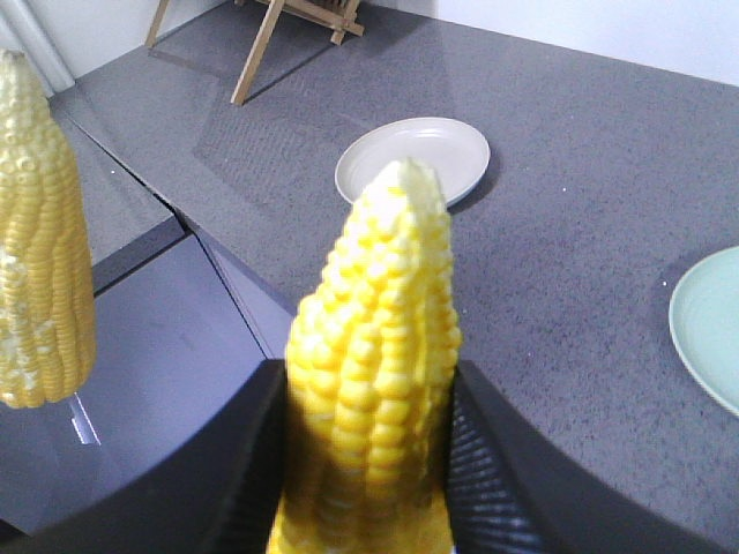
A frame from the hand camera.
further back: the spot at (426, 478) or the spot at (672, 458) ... the spot at (672, 458)
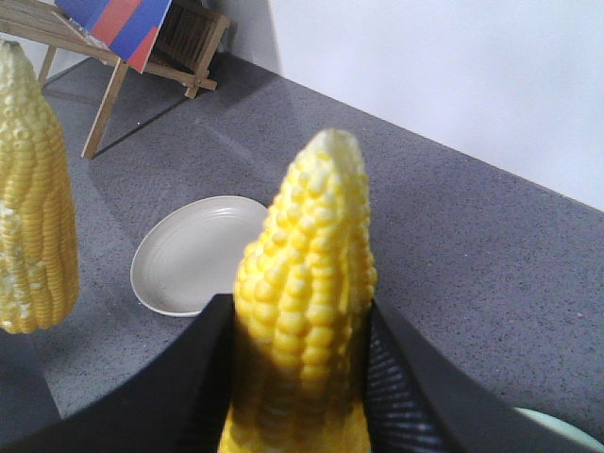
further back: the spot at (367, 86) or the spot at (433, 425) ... the spot at (367, 86)
